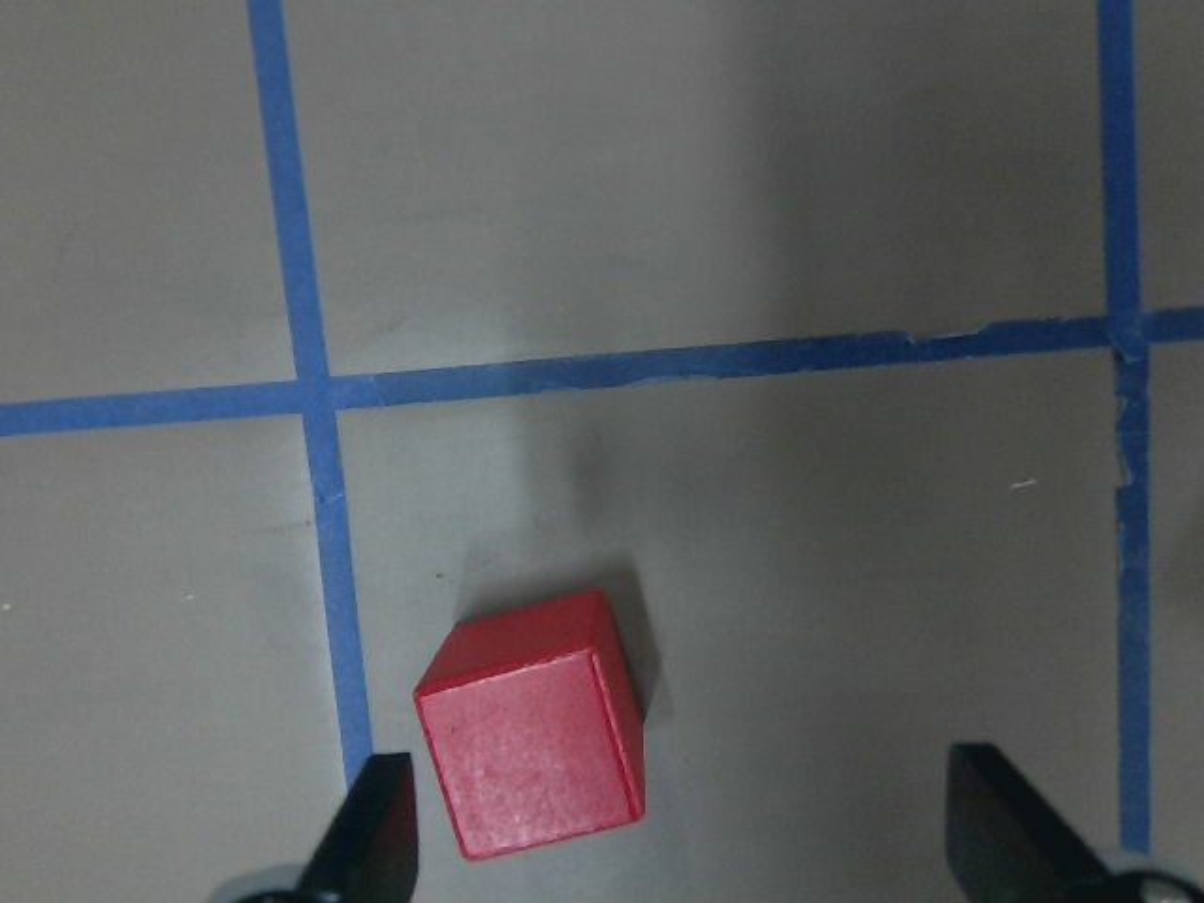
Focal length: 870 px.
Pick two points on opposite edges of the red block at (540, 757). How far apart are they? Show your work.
Real size ≈ 6.5 cm
Endpoints: (501, 613), (562, 838)
Apparent size = √((562 - 501)² + (838 - 613)²) = 233 px
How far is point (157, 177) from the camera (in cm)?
25.2
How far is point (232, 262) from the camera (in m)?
0.25
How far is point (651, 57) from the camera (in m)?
0.24
